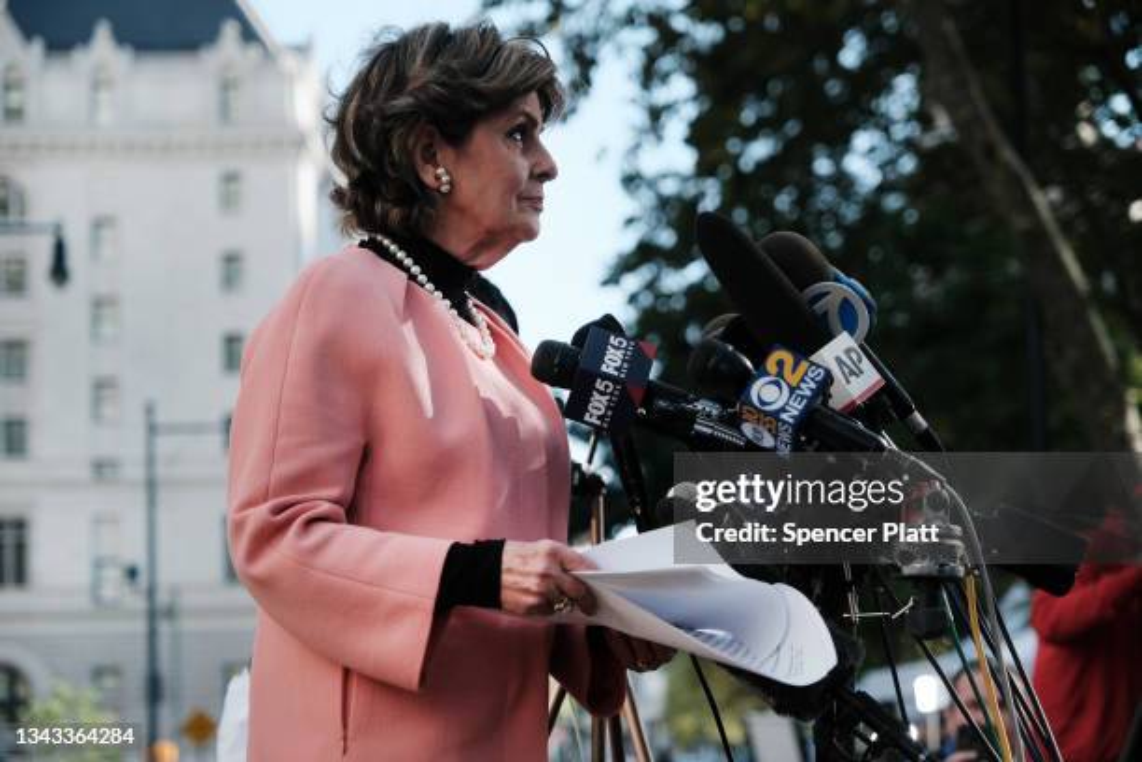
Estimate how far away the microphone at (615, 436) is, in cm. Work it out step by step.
Edge pixels: (604, 314), (656, 523)
Real size across the view ≈ 35.6 cm
Apparent size = √((656 - 604)² + (523 - 314)²) = 215 px
Focal length ≈ 1970 px
Depth = focal length × real size / apparent size = 1970 × 35.6 / 215 = 326.2 cm
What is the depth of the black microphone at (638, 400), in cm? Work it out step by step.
Edge pixels: (531, 368), (752, 445)
Real size across the view ≈ 35.5 cm
Apparent size = √((752 - 531)² + (445 - 368)²) = 234 px
Depth = focal length × real size / apparent size = 1970 × 35.5 / 234 = 298.9 cm
